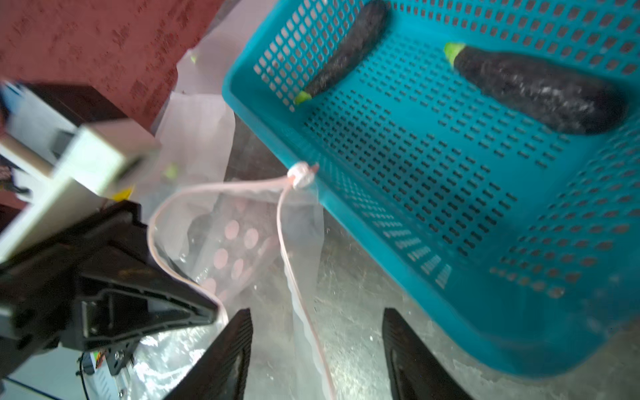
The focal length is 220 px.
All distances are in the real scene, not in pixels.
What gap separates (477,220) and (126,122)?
274 millimetres

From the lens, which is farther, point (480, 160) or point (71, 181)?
point (480, 160)

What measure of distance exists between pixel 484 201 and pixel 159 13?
29.03 inches

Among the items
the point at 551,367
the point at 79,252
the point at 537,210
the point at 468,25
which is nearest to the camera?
the point at 551,367

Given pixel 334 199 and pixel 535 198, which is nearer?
pixel 334 199

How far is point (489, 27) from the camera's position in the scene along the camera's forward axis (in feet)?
0.756

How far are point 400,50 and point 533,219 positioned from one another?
23.5cm

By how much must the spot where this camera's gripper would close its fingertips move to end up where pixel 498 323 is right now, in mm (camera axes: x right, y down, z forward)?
(99, 14, 28)

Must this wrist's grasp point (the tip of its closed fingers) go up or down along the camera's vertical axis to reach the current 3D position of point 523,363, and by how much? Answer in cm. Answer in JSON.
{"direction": "down", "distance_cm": 2.1}

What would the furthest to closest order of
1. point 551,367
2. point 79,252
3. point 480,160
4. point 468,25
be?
1. point 468,25
2. point 480,160
3. point 79,252
4. point 551,367

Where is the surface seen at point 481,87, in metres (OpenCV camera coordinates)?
(0.168, -0.103, 0.228)

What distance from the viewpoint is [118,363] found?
355 millimetres

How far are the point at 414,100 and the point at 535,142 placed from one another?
0.122 metres

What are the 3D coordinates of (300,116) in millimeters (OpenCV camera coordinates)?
(-23, -110, 334)

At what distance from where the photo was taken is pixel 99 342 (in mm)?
141

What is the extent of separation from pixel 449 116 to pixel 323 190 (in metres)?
0.178

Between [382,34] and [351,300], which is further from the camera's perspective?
[382,34]

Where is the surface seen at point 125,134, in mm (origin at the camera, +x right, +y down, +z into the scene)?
(-96, -29, 113)

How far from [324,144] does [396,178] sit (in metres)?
0.108

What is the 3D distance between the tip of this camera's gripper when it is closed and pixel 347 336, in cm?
16.6

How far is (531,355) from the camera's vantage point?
4.05 inches

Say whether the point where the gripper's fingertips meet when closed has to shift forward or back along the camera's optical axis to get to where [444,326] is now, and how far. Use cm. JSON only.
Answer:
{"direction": "forward", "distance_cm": 2.4}

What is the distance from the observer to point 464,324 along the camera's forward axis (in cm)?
11.5

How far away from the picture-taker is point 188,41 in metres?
0.594

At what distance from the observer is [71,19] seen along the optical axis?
1.428 ft

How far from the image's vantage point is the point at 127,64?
52.2 cm

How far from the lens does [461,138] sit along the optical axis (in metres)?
0.235
